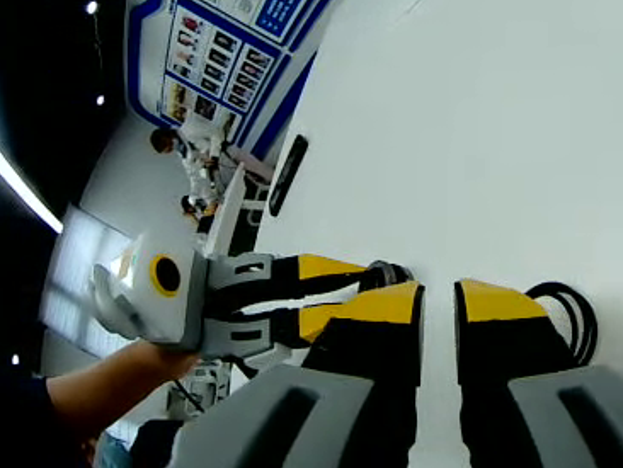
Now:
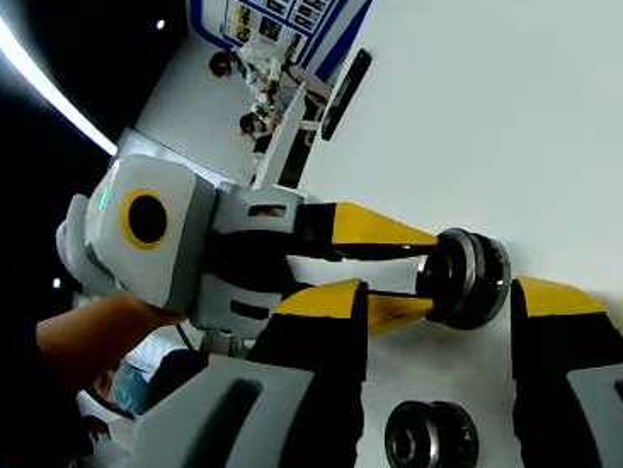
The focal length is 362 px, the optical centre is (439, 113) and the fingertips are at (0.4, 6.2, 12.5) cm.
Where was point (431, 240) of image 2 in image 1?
[362, 269]
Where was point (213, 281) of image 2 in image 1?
[214, 323]
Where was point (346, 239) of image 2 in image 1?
[309, 276]
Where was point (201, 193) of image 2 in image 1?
[198, 257]
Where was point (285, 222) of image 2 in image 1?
[264, 273]
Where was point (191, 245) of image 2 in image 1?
[196, 297]
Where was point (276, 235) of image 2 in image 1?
[259, 283]
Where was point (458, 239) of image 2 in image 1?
[381, 268]
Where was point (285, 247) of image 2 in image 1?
[264, 293]
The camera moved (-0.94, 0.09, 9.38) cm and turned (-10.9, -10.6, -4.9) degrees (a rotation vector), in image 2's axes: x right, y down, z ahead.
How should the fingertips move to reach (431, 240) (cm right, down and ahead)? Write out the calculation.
Match in image 1: (362, 269)
Lens distortion: too large to triangulate
Depth by eye: about 14.4 cm
Right of the camera: about -0.3 cm
Down from the camera: about 5.3 cm
Offset = (right, down, depth) - fingertips = (-0.3, 5.3, 14.4) - (0.4, 6.2, 12.5) = (-0.7, -0.9, 1.9) cm
Between the fingers? no
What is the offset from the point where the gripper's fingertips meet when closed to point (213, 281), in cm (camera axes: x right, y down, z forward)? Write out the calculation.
Match in image 1: (214, 323)
Lens distortion: too large to triangulate
Depth by eye: about 13.7 cm
Right of the camera: about -11.0 cm
Down from the camera: about 8.2 cm
Offset = (right, down, depth) - fingertips = (-11.0, 8.2, 13.7) - (0.4, 6.2, 12.5) = (-11.4, 2.0, 1.2) cm
Between the fingers? no
